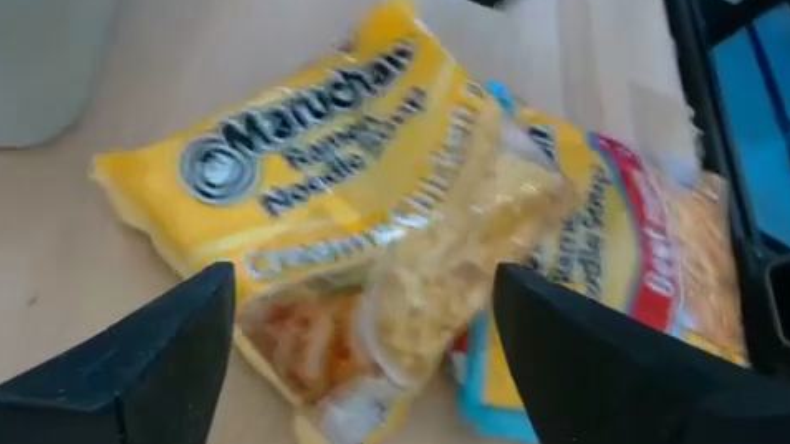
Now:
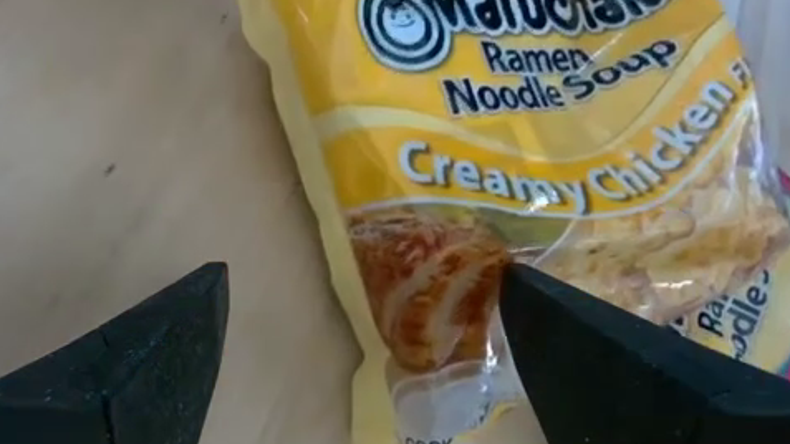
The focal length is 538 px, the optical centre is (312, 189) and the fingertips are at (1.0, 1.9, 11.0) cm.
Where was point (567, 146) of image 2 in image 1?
[373, 197]
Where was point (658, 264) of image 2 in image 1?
[473, 252]
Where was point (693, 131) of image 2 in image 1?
[452, 149]
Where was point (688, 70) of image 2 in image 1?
[436, 105]
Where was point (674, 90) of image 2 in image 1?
[432, 123]
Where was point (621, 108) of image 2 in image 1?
[403, 151]
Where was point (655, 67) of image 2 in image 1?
[414, 112]
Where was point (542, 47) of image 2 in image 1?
[334, 130]
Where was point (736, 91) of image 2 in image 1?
[474, 105]
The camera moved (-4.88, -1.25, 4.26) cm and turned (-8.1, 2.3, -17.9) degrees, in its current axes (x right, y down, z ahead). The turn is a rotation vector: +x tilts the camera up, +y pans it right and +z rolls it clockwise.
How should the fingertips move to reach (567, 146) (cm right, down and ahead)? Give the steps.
Match in image 1: (373, 197)
Lens distortion: small
Corrected for the turn = (373, 197) rotated by (8.1, -2.3, 17.9) degrees = (358, 137)
Shift in x = 358 - 567 = -209 px
Pixels from centre = 358 - 312 = 46 px
Depth = (focal length * move right - pixels from centre * move ahead) / shift = (538 * (-4.88) - 46 * 4.26) / (-209) = (-2625.44 - 195.96) / (-209) = -2821.4 / (-209) = 13.5 cm
Right of the camera = (x - centre x) * depth / focal length = (567 - 312) * 13.5 / 538 = 6.4 cm
Down from the camera = (y - centre y) * depth / focal length = (146 - 189) * 13.5 / 538 = -1.1 cm
From the fingertips = (right, down, depth) - fingertips = (6.4, -1.1, 13.5) - (1.0, 1.9, 11.0) = (5.4, -3.0, 2.5) cm
Is that point where the fingertips would close? no
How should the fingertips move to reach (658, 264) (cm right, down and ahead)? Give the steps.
Match in image 1: (473, 252)
Lens distortion: small
Corrected for the turn = (473, 252) rotated by (8.1, -2.3, 17.9) degrees = (433, 219)
Shift in x = 433 - 658 = -225 px
Pixels from centre = 433 - 312 = 121 px
Depth = (focal length * move right - pixels from centre * move ahead) / shift = (538 * (-4.88) - 121 * 4.26) / (-225) = (-2625.44 - 515.46) / (-225) = -3140.9 / (-225) = 14.0 cm
Right of the camera = (x - centre x) * depth / focal length = (658 - 312) * 14.0 / 538 = 9.0 cm
Down from the camera = (y - centre y) * depth / focal length = (264 - 189) * 14.0 / 538 = 2.0 cm
From the fingertips = (right, down, depth) - fingertips = (9.0, 2.0, 14.0) - (1.0, 1.9, 11.0) = (8.0, 0.1, 3.0) cm
Is that point where the fingertips would close? no
